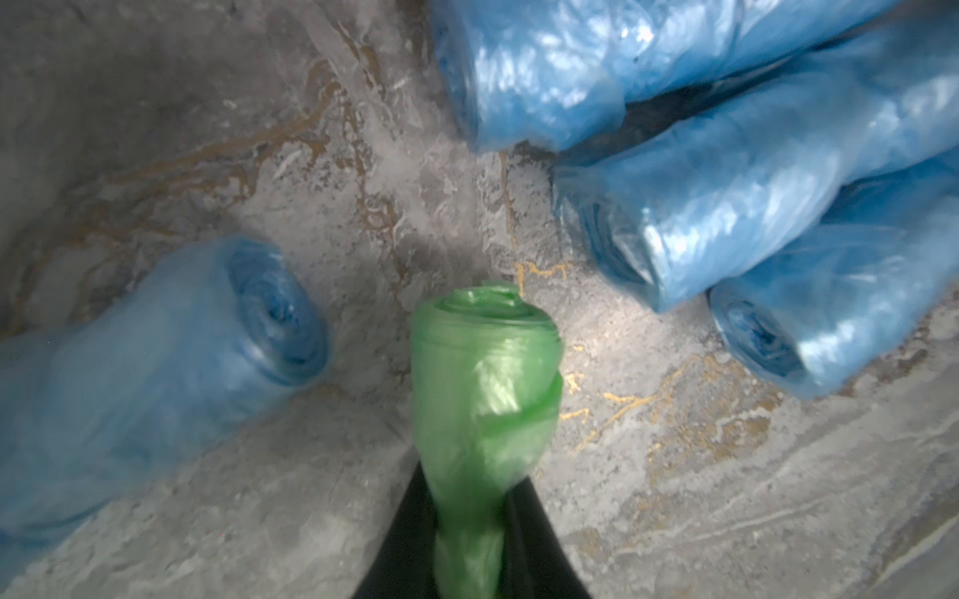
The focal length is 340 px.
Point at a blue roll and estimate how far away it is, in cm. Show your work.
Position in the image: (694, 204)
Opposite edges: (748, 89), (810, 225)
Apparent size = sqrt((810 - 748)^2 + (225 - 89)^2) = 149 px
Physical size: about 3.3 cm
Distance from the camera = focal length * physical size / apparent size = 340 * 3.3 / 149 = 7.5 cm
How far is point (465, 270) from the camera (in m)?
0.105
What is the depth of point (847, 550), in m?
0.140
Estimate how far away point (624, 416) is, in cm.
11.9
